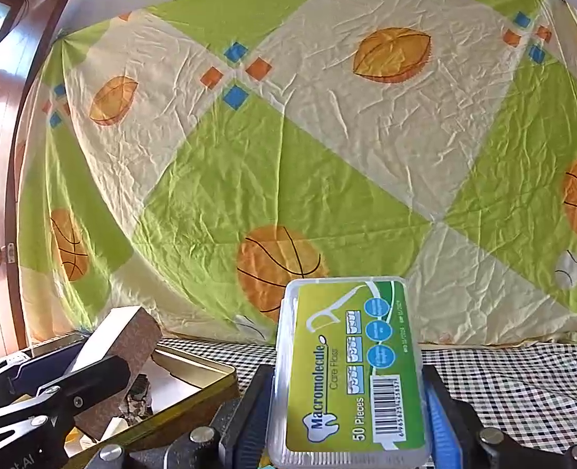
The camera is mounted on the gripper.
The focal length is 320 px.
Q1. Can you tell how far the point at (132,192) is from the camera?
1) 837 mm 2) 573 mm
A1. 2

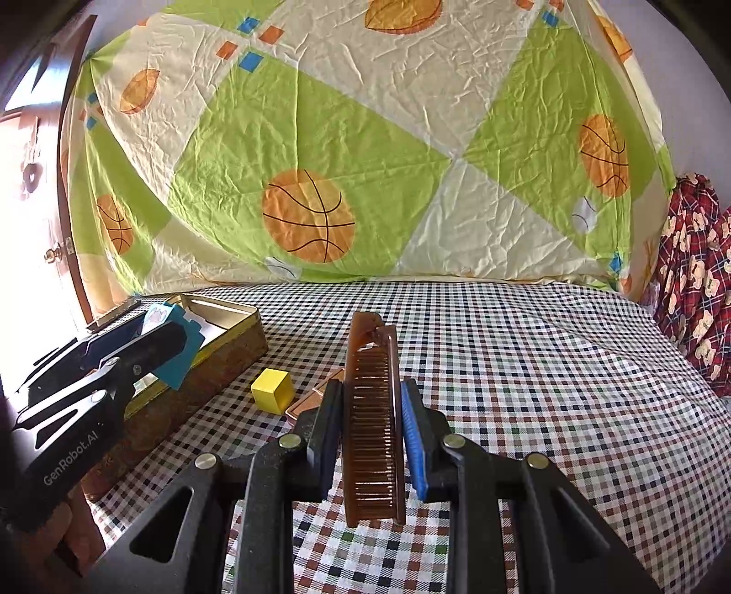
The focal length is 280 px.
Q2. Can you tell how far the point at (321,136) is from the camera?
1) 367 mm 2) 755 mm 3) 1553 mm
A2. 1

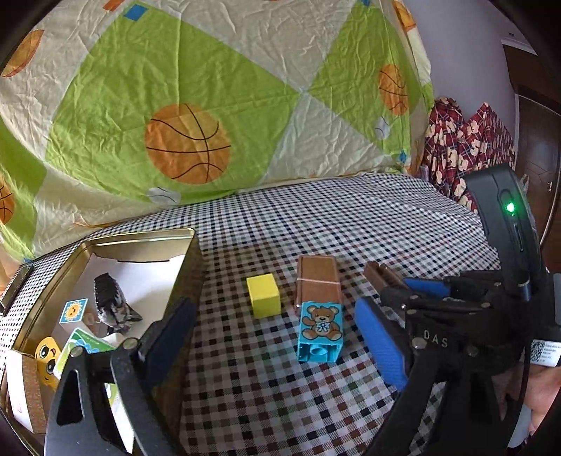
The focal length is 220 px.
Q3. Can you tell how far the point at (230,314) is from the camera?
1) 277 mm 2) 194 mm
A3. 2

